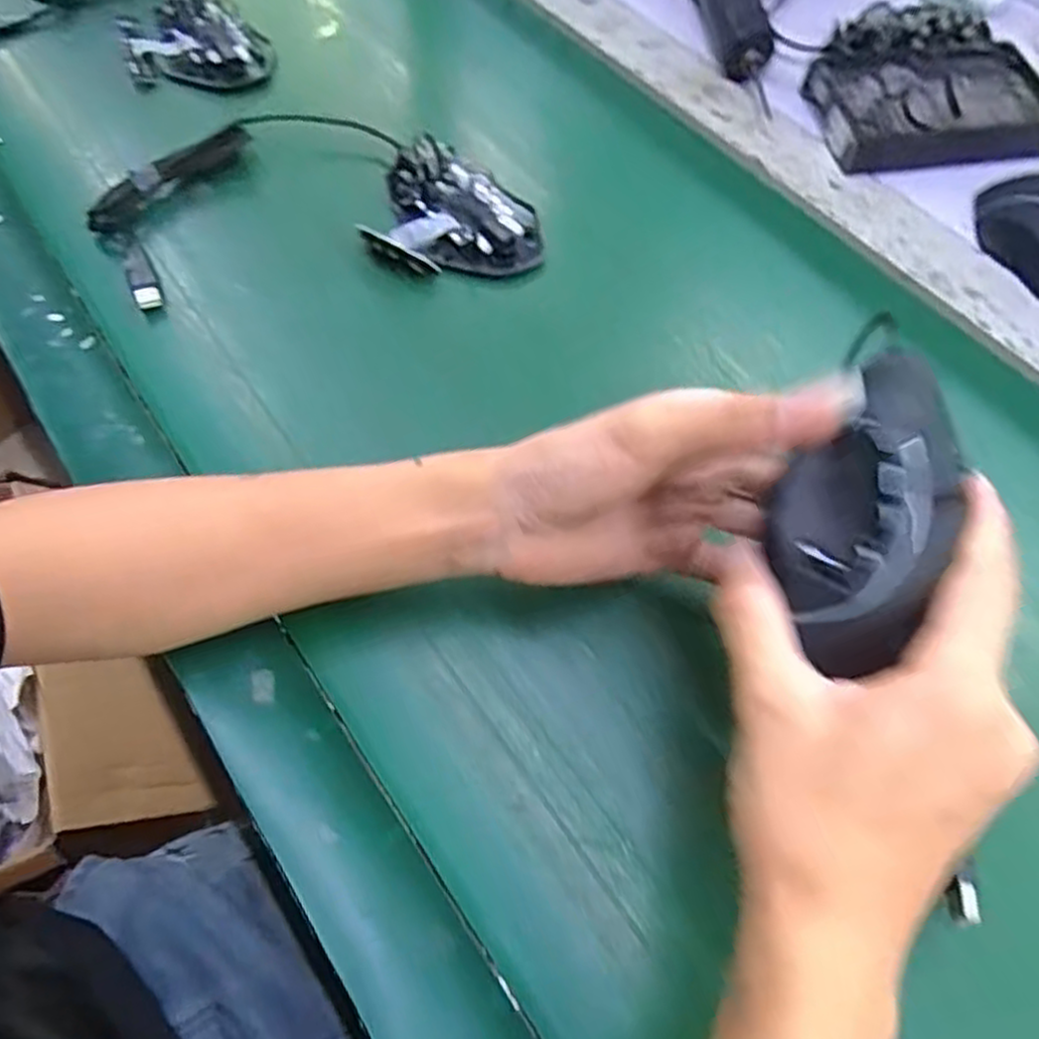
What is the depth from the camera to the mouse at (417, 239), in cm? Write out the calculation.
Opposite edges: (95, 237), (521, 197)
True span parallel to the image plane: about 26.5 cm
Span in pixels = sqrt((521 - 95)^2 + (237 - 197)^2) = 428 px
Focal length: about 730 px
Distance from the camera = focal length * true span / span in pixels = 730 * 26.5 / 428 = 45.2 cm
